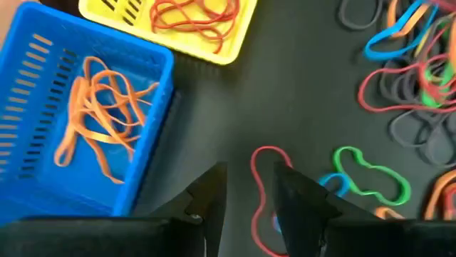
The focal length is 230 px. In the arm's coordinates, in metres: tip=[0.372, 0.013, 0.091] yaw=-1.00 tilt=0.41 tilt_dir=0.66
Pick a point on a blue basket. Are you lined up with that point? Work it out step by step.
Blue basket: pixel (162, 63)
Spot straight below the gripper: (246, 158)
Offset right in the picture ≈ -0.062 m
Offset up in the picture ≈ 0.072 m
Picture right, in the arm's axes = (cos(yaw), sin(yaw)) = (cos(-1.00), sin(-1.00)) = (0.540, -0.841)
Picture up, in the arm's axes = (-sin(yaw), cos(yaw)) = (0.841, 0.540)
Move = offset right × picture right + offset up × picture up = -0.062 × (0.540, -0.841) + 0.072 × (0.841, 0.540) = (0.027, 0.091) m
New position = tip + move = (0.372, 0.013) + (0.027, 0.091) = (0.399, 0.104) m
Length of the move = √(0.027² + 0.091²) = 0.095 m
Lined up (within 0.02 m)? 0.095 ≥ 0.02, so no
